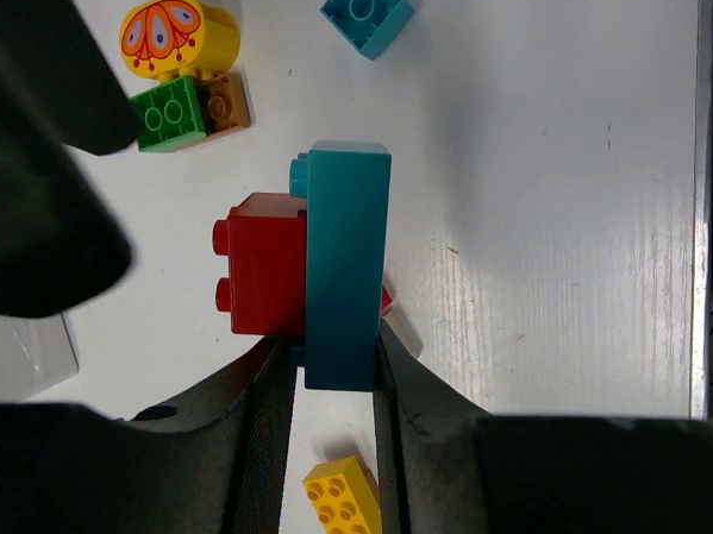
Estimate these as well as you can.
which one is more distant the red brick at (260, 267) or the green brick at (170, 112)
The green brick

quick check: pixel (391, 315) or the cyan-blue brick at (349, 269) closer to cam?
The cyan-blue brick at (349, 269)

Which of pixel (95, 401) and the yellow brick at (343, 501) is the camera farther from?
Pixel (95, 401)

What's the length of the vector from the cyan-blue brick at (349, 269) to the red brick at (260, 267) (cm)?
2.2 cm

camera distance: pixel (317, 164) less than pixel (286, 494)?
Yes

distance from pixel (556, 64) to the green brick at (170, 112) (cm)?
20.8 cm

How much depth separates pixel (164, 423) from pixel (345, 533) (cm)?
21.4 cm

